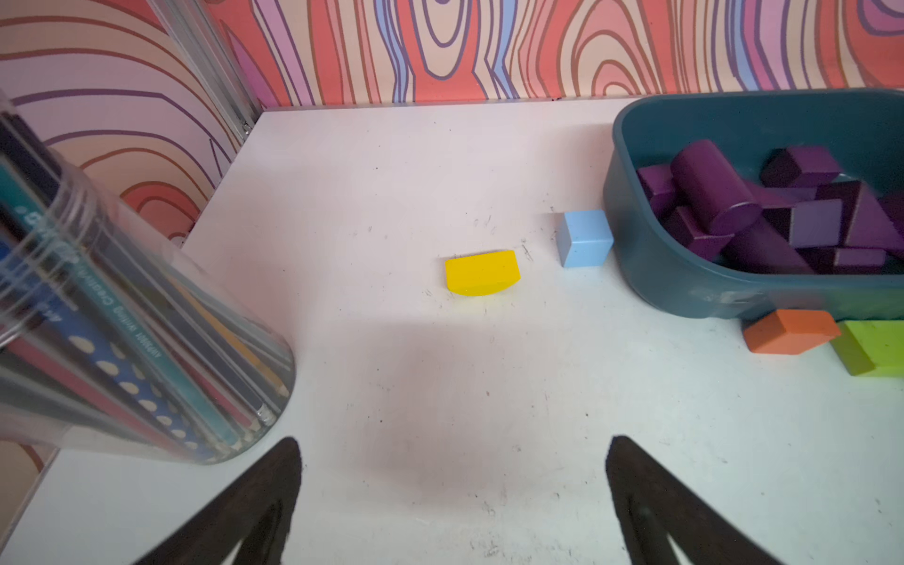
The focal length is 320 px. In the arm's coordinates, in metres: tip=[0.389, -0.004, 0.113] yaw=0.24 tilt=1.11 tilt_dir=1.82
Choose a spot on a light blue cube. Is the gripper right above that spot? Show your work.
Light blue cube: pixel (585, 234)
Where the gripper would land: (460, 489)
Offset right in the picture ≈ 0.092 m
Offset up in the picture ≈ 0.140 m
Picture right, in the arm's axes = (cos(yaw), sin(yaw)) = (cos(0.24), sin(0.24)) = (0.971, 0.238)
Picture up, in the arm's axes = (-sin(yaw), cos(yaw)) = (-0.238, 0.971)
Move = offset right × picture right + offset up × picture up = 0.092 × (0.971, 0.238) + 0.140 × (-0.238, 0.971) = (0.056, 0.158) m
Goal = tip + move = (0.389, -0.004) + (0.056, 0.158) = (0.445, 0.154) m
Length of the move = √(0.056² + 0.158²) = 0.168 m
Lined up (within 0.02 m)? 0.168 ≥ 0.02, so no
